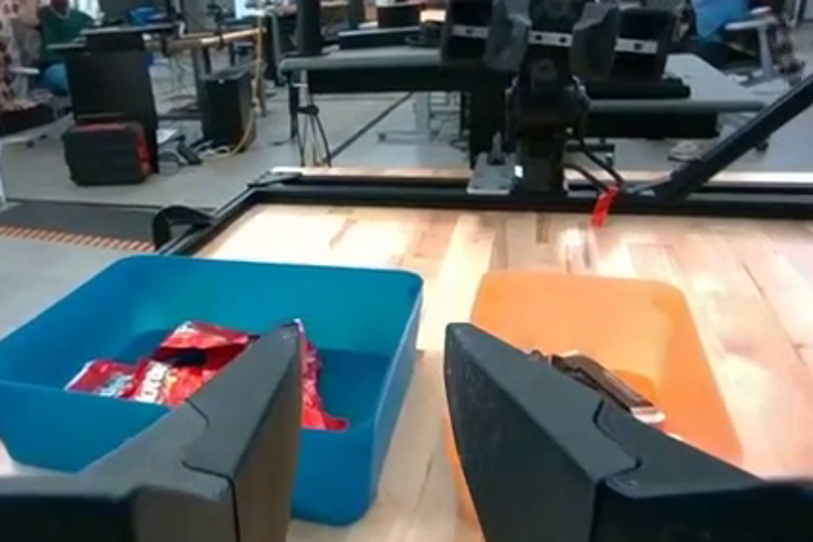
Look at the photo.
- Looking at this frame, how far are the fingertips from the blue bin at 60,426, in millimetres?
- Looks like 302 millimetres.
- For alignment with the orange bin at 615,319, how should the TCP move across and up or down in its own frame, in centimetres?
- Go 19.1 centimetres right and 13.9 centimetres down.
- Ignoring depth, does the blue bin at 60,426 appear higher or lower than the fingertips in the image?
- In the image, the blue bin at 60,426 appears lower than the fingertips.
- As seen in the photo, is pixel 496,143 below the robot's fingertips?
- No.
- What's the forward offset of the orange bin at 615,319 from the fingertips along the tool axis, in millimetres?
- About 281 millimetres, forward only.
